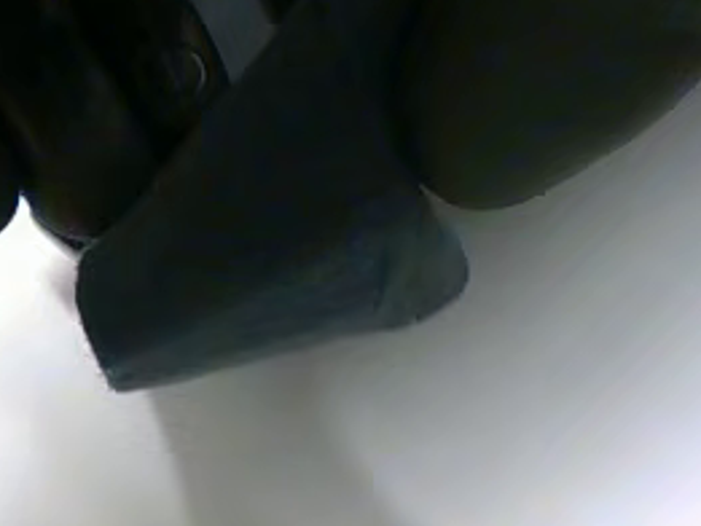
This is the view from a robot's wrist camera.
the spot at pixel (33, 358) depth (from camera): 34 cm
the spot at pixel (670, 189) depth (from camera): 30 cm
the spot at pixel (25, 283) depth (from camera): 36 cm
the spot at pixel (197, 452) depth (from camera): 29 cm
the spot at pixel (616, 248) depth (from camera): 29 cm
